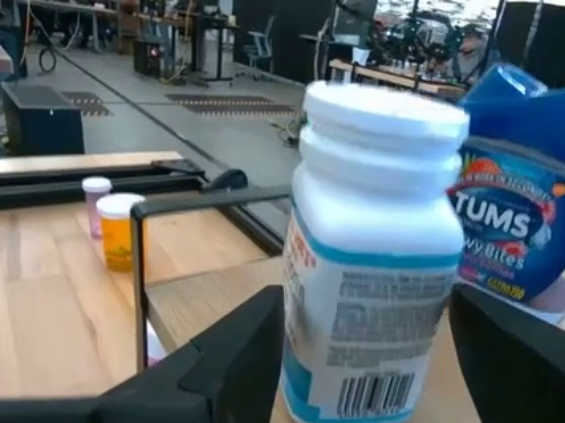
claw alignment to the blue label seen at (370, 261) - Left 3 millimeters / up 17 millimeters.
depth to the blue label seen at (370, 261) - 92 millimeters.
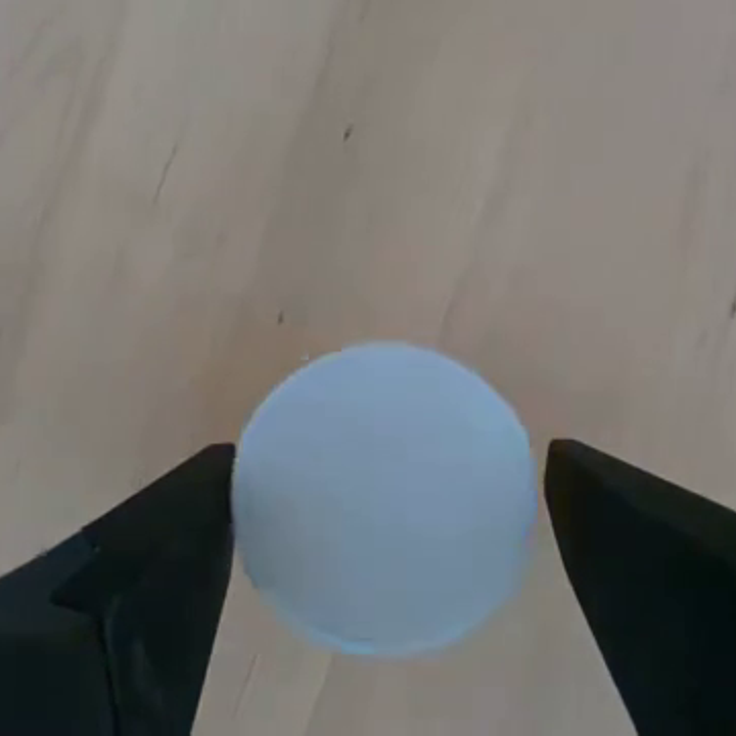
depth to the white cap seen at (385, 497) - 94 millimeters.
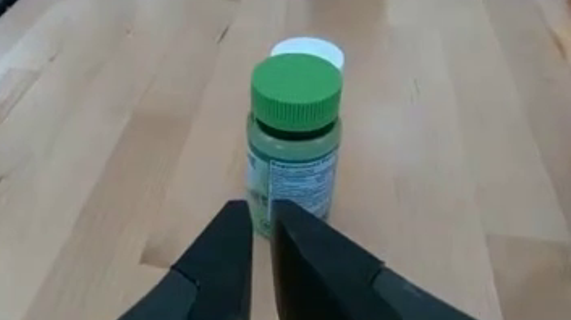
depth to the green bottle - 249 millimeters.
